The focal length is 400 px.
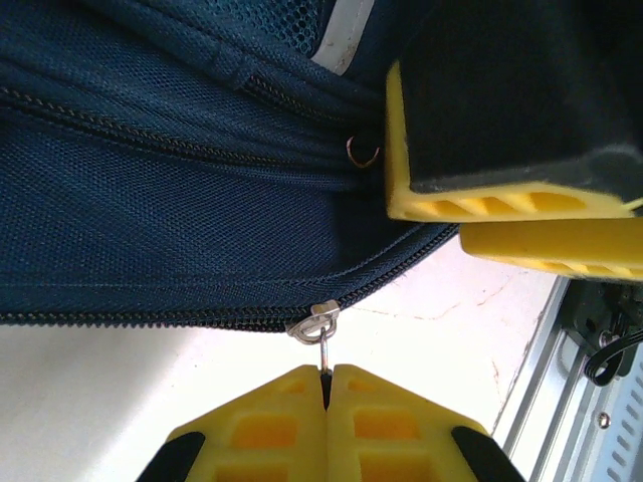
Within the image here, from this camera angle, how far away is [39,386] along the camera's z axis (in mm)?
122

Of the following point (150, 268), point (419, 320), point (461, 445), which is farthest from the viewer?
point (419, 320)

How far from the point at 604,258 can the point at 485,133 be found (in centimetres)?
4.9

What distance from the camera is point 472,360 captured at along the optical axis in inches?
8.16

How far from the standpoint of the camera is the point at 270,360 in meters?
0.157

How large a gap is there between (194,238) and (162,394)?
0.065 m

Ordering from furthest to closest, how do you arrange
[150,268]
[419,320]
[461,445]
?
[419,320]
[150,268]
[461,445]

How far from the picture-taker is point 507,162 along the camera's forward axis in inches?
2.53

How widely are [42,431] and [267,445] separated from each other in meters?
0.098

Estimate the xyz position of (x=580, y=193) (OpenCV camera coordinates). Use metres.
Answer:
(0.039, -0.007, 0.059)

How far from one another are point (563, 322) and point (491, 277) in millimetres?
68

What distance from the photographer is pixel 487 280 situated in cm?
21.5

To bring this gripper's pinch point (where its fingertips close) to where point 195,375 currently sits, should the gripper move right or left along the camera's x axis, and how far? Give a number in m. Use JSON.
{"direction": "left", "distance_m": 0.048}

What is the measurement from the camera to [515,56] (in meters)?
0.068

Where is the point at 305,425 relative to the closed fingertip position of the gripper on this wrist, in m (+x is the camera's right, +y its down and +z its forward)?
(-0.004, -0.004, -0.027)

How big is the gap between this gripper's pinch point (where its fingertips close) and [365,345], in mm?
87

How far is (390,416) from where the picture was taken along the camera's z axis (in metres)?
0.071

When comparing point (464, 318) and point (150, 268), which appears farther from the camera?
point (464, 318)

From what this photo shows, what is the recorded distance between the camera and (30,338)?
0.122 metres

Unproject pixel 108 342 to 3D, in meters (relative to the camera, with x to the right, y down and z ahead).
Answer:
(-0.072, 0.034, 0.131)

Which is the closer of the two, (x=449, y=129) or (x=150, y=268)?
(x=449, y=129)

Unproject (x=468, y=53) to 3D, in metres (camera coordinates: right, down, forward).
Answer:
(0.029, -0.036, 0.076)

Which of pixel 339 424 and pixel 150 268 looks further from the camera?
pixel 150 268

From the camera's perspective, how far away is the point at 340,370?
3.44 inches

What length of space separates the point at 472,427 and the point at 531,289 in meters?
0.195

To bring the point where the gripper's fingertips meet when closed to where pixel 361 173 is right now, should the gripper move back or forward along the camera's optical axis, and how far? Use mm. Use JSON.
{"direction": "forward", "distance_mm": 39}
